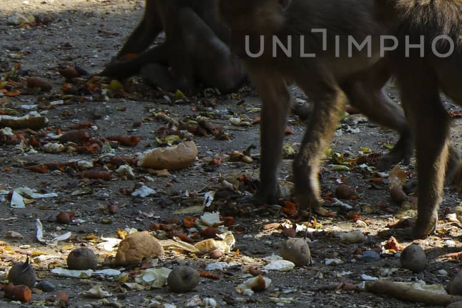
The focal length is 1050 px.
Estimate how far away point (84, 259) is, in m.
5.090
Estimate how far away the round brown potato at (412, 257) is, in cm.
544.9
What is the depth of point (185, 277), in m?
4.875
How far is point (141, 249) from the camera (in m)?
5.184
